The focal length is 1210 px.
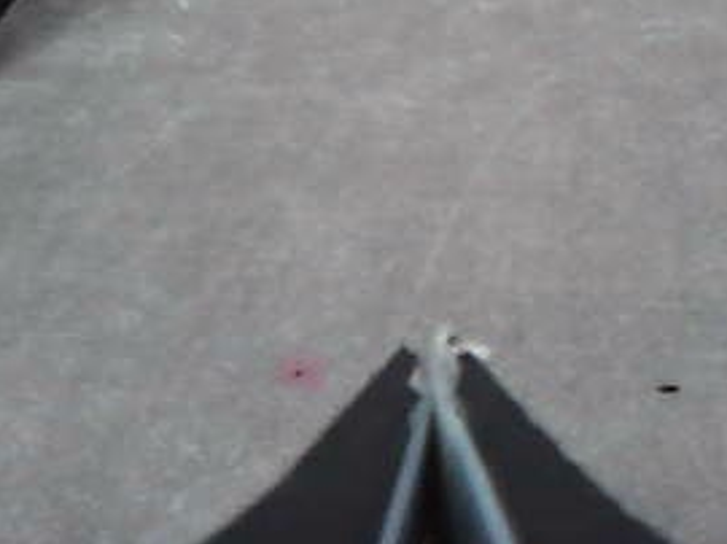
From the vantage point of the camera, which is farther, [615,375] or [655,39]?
[655,39]

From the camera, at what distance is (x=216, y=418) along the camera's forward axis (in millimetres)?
288

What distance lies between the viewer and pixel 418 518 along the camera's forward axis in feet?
0.378

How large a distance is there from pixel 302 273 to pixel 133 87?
115mm

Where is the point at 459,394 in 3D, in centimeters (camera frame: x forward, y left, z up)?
(11.7, -0.9, -1.2)

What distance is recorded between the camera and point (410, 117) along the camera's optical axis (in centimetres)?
38.4

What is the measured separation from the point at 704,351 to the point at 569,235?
0.054m

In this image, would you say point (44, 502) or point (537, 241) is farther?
point (537, 241)

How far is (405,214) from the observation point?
345 millimetres

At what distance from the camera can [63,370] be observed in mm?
302

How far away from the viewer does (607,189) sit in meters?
0.349

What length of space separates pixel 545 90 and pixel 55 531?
0.210 metres

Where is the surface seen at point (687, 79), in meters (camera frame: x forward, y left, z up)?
(0.395, -0.108, 0.064)

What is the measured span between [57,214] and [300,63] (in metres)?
0.104

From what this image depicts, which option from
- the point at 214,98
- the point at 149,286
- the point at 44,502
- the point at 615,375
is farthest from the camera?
the point at 214,98

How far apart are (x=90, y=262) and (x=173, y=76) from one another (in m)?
0.097

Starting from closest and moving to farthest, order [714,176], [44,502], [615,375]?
[44,502] → [615,375] → [714,176]

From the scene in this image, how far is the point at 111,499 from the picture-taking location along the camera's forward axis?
27.2 centimetres

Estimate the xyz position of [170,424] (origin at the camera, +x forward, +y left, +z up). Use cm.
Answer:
(28.8, 4.4, -3.4)

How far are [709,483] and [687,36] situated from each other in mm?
201

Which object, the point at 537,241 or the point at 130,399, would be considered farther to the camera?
the point at 537,241

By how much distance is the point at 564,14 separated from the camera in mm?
432

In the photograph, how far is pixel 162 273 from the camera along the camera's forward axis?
32.9cm
